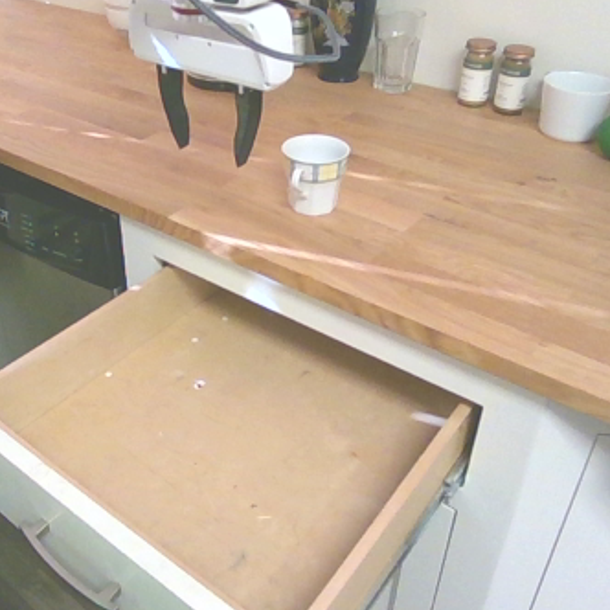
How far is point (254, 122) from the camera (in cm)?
75.1
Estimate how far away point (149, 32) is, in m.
0.759
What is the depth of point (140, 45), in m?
0.777
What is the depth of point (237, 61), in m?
0.695
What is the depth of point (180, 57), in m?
0.744
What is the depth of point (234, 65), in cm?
70.0
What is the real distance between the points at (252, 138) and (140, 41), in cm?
16.1
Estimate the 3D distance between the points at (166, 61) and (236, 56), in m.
0.101
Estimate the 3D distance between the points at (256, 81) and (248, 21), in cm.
6.0
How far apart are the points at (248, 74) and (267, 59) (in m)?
0.031
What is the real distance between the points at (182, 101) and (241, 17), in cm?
16.1
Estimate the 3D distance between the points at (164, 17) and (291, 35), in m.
0.141
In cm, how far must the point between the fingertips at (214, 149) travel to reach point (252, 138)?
5.7
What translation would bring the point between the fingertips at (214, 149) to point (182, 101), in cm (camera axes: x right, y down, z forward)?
-3.5, -5.2, -0.4
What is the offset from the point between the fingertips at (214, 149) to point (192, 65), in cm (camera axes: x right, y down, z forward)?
-2.2, -7.8, -6.3
